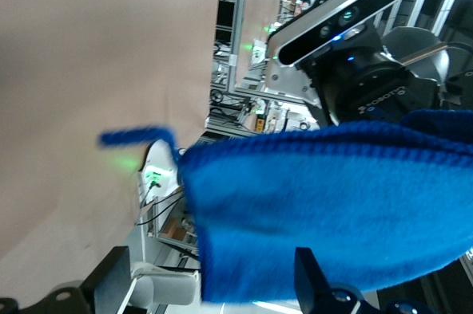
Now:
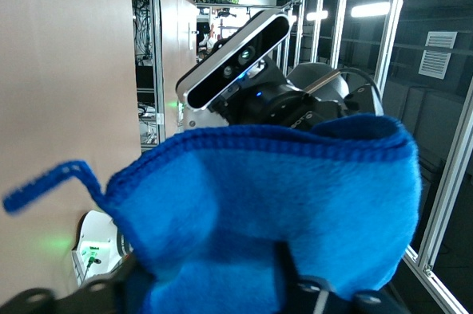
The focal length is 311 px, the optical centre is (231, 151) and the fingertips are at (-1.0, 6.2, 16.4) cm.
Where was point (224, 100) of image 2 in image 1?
[313, 59]
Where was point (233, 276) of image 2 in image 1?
[293, 247]
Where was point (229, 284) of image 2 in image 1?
[286, 249]
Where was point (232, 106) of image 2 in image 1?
[319, 67]
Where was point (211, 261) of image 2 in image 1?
[271, 233]
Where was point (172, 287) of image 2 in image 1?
[234, 245]
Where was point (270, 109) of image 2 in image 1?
[359, 78]
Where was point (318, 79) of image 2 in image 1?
[419, 50]
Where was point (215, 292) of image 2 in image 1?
[271, 254]
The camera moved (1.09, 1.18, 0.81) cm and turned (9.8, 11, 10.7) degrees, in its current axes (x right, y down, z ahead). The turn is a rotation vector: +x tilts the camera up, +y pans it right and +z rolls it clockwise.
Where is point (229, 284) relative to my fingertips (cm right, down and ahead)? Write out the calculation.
Same point in image 1: (286, 249)
Lens distortion: small
With the camera's turn undone = (286, 249) rotated by (-9.8, -11, -10.7) degrees = (251, 301)
Shift in x = 251 - 229 = 22 px
Pixels from centre = 251 - 231 = 20 px
Depth = (focal length * move right - pixels from centre * move ahead) / shift = (311 * 1.09 - 20 * 0.81) / 22 = (338.99 - 16.2) / 22 = 322.79 / 22 = 14.7 cm
Right of the camera = (x - centre x) * depth / focal length = (229 - 231) * 14.7 / 311 = -0.1 cm
Down from the camera = (y - centre y) * depth / focal length = (284 - 151) * 14.7 / 311 = 6.3 cm
From the fingertips = (right, down, depth) - fingertips = (-0.1, 6.3, 14.7) - (-1.0, 6.2, 16.4) = (0.9, 0.1, -1.7) cm
Between the fingers? yes
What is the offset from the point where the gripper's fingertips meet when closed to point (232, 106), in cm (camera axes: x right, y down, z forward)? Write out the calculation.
Same point in image 1: (319, 67)
Lens distortion: small
With the camera's turn undone = (319, 67) rotated by (-9.8, -11, -10.7) degrees = (244, 115)
Shift in x = 244 - 232 = 12 px
Pixels from centre = 244 - 231 = 13 px
Depth = (focal length * move right - pixels from centre * move ahead) / shift = (311 * 1.09 - 13 * 0.81) / 12 = (338.99 - 10.53) / 12 = 328.46 / 12 = 27.4 cm
Right of the camera = (x - centre x) * depth / focal length = (232 - 231) * 27.4 / 311 = 0.1 cm
Down from the camera = (y - centre y) * depth / focal length = (106 - 151) * 27.4 / 311 = -4.0 cm
From the fingertips = (right, down, depth) - fingertips = (0.1, -4.0, 27.4) - (-1.0, 6.2, 16.4) = (1.1, -10.2, 11.0) cm
Between the fingers? no
